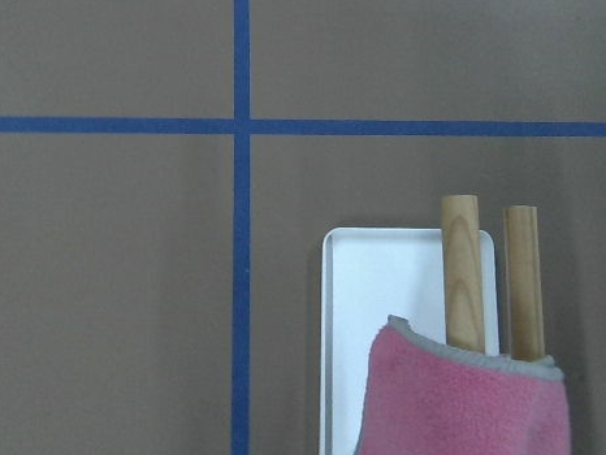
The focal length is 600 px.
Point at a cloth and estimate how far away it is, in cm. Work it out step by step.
Location: (446, 407)
Edge pixels: (366, 392), (565, 392)
Size in the image = 565 - 366 = 199 px
True size: about 7.3 cm
Depth = focal length * true size / size in the image = 600 * 7.3 / 199 = 22.0 cm
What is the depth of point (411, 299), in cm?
36.5
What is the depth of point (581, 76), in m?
0.423
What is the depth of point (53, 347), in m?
0.323
